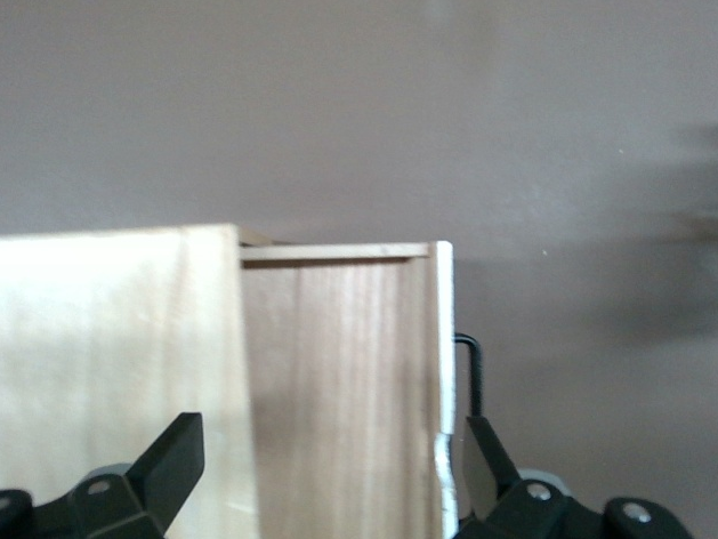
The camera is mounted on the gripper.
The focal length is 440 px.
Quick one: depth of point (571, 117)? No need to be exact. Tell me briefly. 20 inches or so.
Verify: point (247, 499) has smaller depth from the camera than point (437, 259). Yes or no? Yes.
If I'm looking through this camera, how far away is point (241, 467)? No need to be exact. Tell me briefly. It's 11 inches away.
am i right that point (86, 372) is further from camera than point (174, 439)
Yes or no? Yes.
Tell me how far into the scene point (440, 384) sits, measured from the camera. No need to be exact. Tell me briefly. It's 13 inches away.
